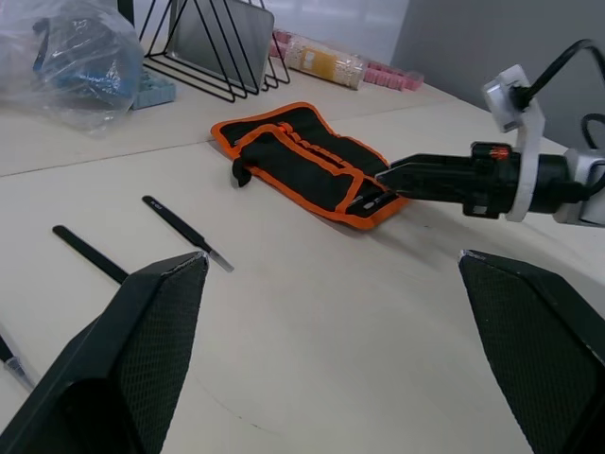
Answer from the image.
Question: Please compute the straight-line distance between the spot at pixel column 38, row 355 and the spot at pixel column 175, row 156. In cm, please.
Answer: 22.0 cm

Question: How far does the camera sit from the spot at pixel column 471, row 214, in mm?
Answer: 301 mm

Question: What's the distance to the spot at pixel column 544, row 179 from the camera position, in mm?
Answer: 278 mm

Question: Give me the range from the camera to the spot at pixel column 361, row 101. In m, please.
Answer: 0.622 m

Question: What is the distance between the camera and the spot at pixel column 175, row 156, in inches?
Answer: 14.1 in

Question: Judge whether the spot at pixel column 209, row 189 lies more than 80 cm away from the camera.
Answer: no

